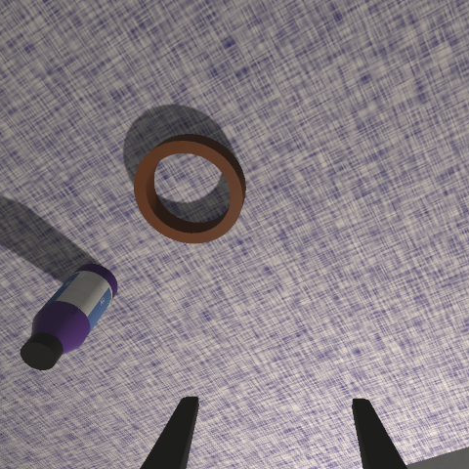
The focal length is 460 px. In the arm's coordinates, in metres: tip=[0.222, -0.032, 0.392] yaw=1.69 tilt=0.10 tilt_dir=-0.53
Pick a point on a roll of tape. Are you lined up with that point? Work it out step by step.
Roll of tape: at (170, 220)
Going straight down, the gripper lands at: (301, 117)
Offset right in the picture ≈ -0.120 m
Offset up in the picture ≈ -0.095 m
Picture right, in the arm's axes = (cos(yaw), sin(yaw)) = (cos(1.69), sin(1.69)) = (-0.119, 0.993)
Picture up, in the arm's axes = (-sin(yaw), cos(yaw)) = (-0.993, -0.119)
Move = offset right × picture right + offset up × picture up = -0.120 × (-0.119, 0.993) + (-0.095) × (-0.993, -0.119) = (0.109, -0.108) m
Target = tip + move = (0.222, -0.032) + (0.109, -0.108) = (0.331, -0.140) m
Distance to move = √(0.109² + (-0.108)²) = 0.153 m
Lined up (within 0.02 m)? 0.153 ≥ 0.02, so no
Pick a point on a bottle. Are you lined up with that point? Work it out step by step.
Bottle: at (69, 316)
Going straight down, the gripper lands at: (301, 117)
Offset right in the picture ≈ -0.197 m
Offset up in the picture ≈ -0.160 m
Picture right, in the arm's axes = (cos(yaw), sin(yaw)) = (cos(1.69), sin(1.69)) = (-0.119, 0.993)
Picture up, in the arm's axes = (-sin(yaw), cos(yaw)) = (-0.993, -0.119)
Move = offset right × picture right + offset up × picture up = -0.197 × (-0.119, 0.993) + (-0.160) × (-0.993, -0.119) = (0.182, -0.177) m
Target = tip + move = (0.222, -0.032) + (0.182, -0.177) = (0.404, -0.209) m
Distance to move = √(0.182² + (-0.177)²) = 0.254 m
Lined up (within 0.02 m)? 0.254 ≥ 0.02, so no
